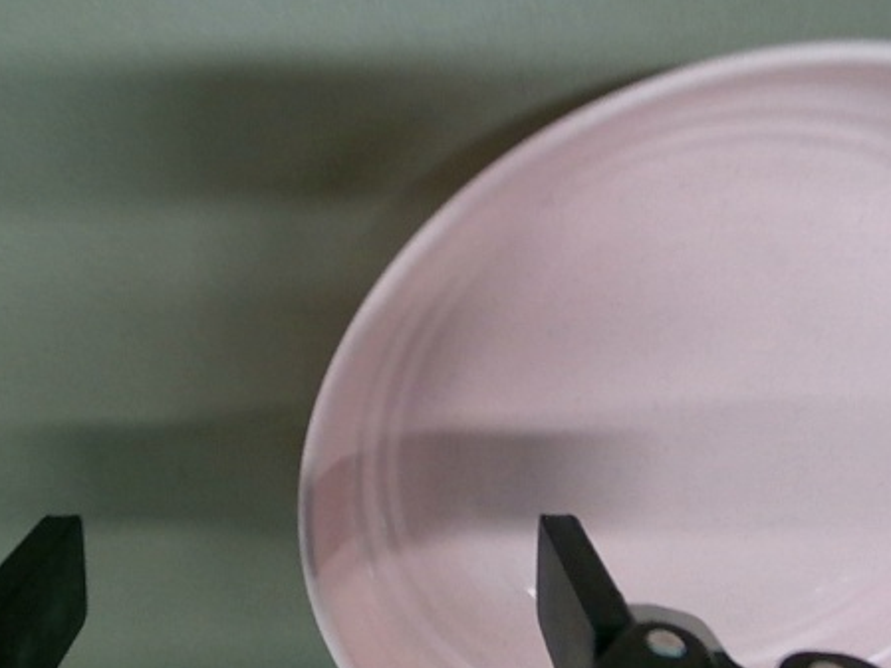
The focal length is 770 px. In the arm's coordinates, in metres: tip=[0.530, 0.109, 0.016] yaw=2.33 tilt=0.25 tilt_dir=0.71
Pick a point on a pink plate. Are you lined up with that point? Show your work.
Pink plate: pixel (693, 328)
Where the gripper would land: (313, 529)
Gap right in the image ≈ 0.085 m
Gap up in the image ≈ 0.037 m
Image right, in the arm's axes = (cos(yaw), sin(yaw)) = (cos(2.33), sin(2.33)) = (-0.688, 0.725)
Image up, in the arm's axes = (-sin(yaw), cos(yaw)) = (-0.725, -0.688)
Move = gap right * image right + gap up * image up = 0.085 * (-0.688, 0.725) + 0.037 * (-0.725, -0.688) = (-0.085, 0.036) m
New position = tip + move = (0.530, 0.109) + (-0.085, 0.036) = (0.445, 0.145) m
Distance to move = sqrt((-0.085)^2 + 0.036^2) = 0.092 m
Lined up (within 0.02 m)? 0.092 >= 0.02, so no
